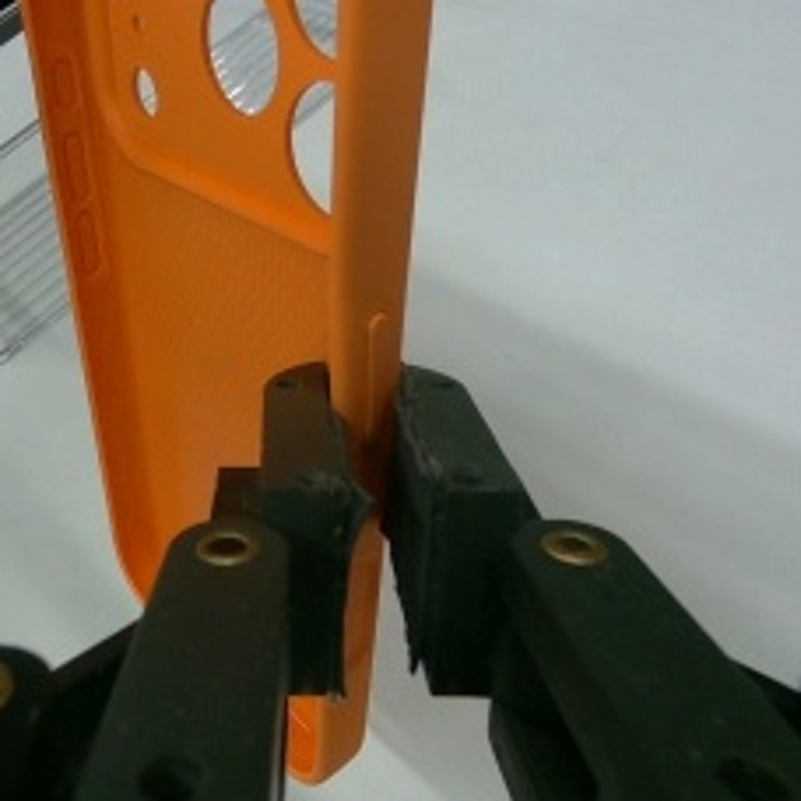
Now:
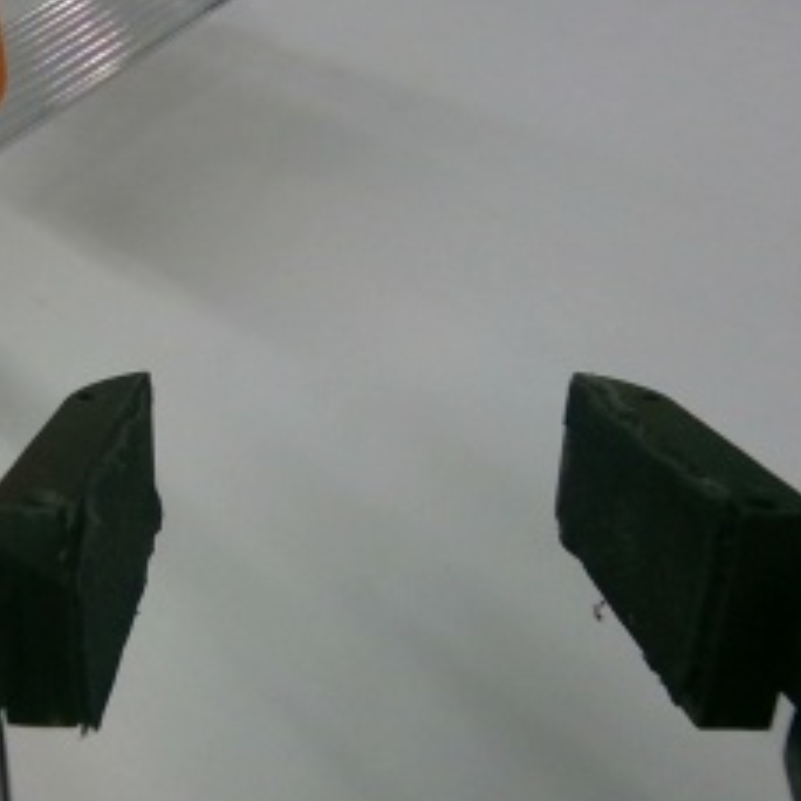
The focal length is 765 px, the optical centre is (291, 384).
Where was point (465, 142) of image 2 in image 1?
[692, 201]
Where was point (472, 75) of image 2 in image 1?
[688, 121]
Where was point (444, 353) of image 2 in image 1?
[705, 457]
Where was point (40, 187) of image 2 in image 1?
hidden
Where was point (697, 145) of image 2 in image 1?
out of view
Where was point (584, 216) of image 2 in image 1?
out of view
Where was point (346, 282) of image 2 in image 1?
[576, 371]
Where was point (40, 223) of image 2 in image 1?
hidden
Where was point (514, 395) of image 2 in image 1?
[799, 510]
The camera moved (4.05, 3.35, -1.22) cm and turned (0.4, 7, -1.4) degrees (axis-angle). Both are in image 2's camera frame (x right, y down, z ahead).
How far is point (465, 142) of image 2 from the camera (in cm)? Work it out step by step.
Same point in image 1: (692, 201)
Lens distortion: small
Without the rotation = (692, 201) rotated by (-0.4, -7, 1.4) degrees = (583, 224)
Disparity in x = 583 - 465 = 118 px
Pixels from centre = 583 - 291 = 292 px
Depth = (focal length * move right - pixels from centre * move ahead) / disparity = (765 * 4.05 - 292 * (-1.22)) / 118 = (3098.25 - (-356.24)) / 118 = 3454.49 / 118 = 29.3 cm
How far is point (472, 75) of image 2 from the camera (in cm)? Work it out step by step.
Same point in image 1: (688, 121)
Lens distortion: small
Without the rotation = (688, 121) rotated by (-0.4, -7, 1.4) degrees = (581, 149)
Disparity in x = 581 - 472 = 109 px
Pixels from centre = 581 - 291 = 290 px
Depth = (focal length * move right - pixels from centre * move ahead) / disparity = (765 * 4.05 - 290 * (-1.22)) / 109 = (3098.25 - (-353.8)) / 109 = 3452.05 / 109 = 31.7 cm
